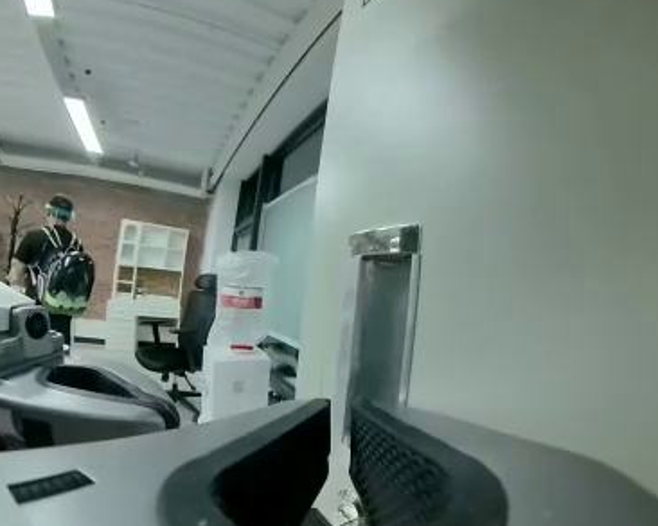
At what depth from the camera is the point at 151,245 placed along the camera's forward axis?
12.087ft

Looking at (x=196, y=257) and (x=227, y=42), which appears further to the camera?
(x=196, y=257)

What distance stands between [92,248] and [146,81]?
8.608ft

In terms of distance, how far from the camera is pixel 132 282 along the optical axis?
352.0 cm

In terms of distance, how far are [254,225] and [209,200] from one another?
6.195 feet

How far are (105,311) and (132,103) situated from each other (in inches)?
112.81

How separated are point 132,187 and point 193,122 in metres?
1.730

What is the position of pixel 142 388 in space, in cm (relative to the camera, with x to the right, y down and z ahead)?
(-10.1, 6.7, 12.4)

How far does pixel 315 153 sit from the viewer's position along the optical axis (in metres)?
2.159

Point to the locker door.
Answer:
[630,162]

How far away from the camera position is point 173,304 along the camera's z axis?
12.192 feet

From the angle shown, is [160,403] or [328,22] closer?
[160,403]

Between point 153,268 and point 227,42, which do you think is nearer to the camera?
point 227,42

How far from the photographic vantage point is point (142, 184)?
3.597m

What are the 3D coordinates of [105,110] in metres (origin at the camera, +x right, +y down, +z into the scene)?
(-2.491, -1.688, 2.311)

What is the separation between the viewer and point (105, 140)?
294.0 cm

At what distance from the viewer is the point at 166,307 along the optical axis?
11.933 ft

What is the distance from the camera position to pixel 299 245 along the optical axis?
6.452ft
